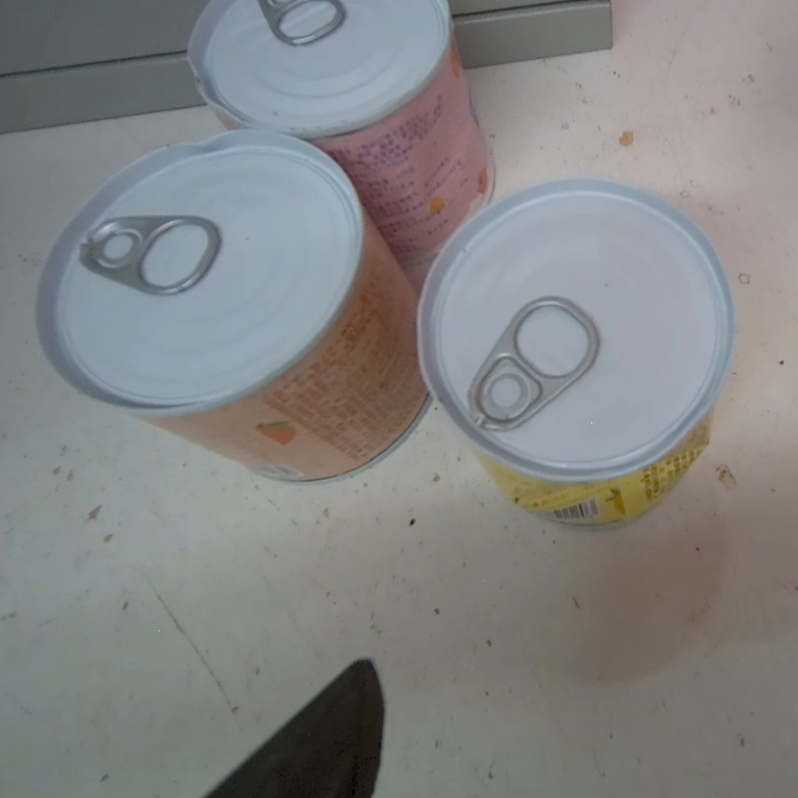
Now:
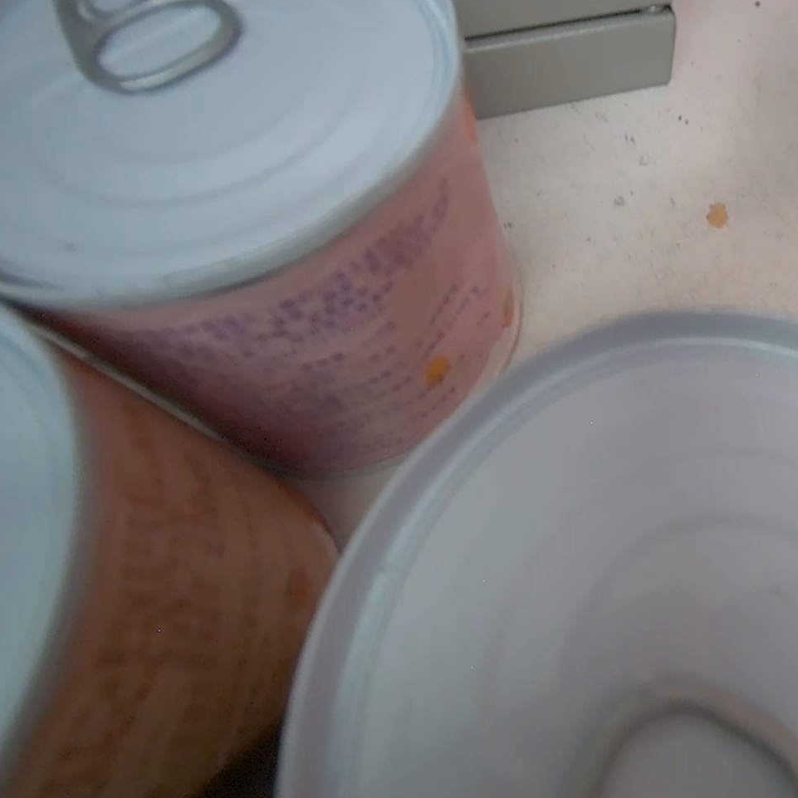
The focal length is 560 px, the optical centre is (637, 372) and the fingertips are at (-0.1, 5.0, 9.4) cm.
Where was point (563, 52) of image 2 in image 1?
[538, 24]
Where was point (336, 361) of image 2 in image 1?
[384, 184]
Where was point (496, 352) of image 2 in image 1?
[474, 205]
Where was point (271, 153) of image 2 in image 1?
[359, 76]
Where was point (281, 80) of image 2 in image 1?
[364, 41]
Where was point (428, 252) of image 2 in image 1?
[431, 133]
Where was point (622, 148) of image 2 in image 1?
[572, 91]
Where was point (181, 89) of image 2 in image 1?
[318, 44]
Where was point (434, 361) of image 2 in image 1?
[435, 199]
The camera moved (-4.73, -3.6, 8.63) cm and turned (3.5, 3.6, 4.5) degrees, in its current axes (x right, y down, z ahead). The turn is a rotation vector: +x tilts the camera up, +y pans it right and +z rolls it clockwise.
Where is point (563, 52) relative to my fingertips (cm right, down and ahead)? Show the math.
Match in image 1: (538, 24)
Lens distortion: small
Corrected for the turn = (538, 24) rotated by (-3.5, -3.6, -4.5) degrees = (480, 75)
Shift in x = 480 − 563 = -83 px
Pixels from centre = 480 − 637 = -157 px
Depth = (focal length × move right − pixels from centre × move ahead) / shift = (560 × (-4.73) − (-157) × 8.63) / (-83) = (-2648.8 − (-1354.91)) / (-83) = -1293.89 / (-83) = 15.6 cm
Right of the camera ≈ -2.1 cm
Down from the camera ≈ -8.3 cm
From the fingertips = (right, down, depth) − fingertips = (-2.1, -8.3, 15.6) − (-0.1, 5.0, 9.4) = (-2.0, -13.3, 6.2) cm
Between the fingers? no
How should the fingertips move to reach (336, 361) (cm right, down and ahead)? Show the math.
Match in image 1: (384, 184)
Lens distortion: small, but non-square pixels can throw off triangulation
Depth by eye ≈ 8.5 cm
Right of the camera = (x − centre x) × depth / focal length = (336 − 637) × 8.5 / 560 = -4.6 cm
Down from the camera = (y − centre y) × depth / focal length = (361 − 372) × 8.5 / 560 = -0.2 cm
From the fingertips = (right, down, depth) − fingertips = (-4.6, -0.2, 8.5) − (-0.1, 5.0, 9.4) = (-4.5, -5.2, -0.9) cm
Between the fingers? no
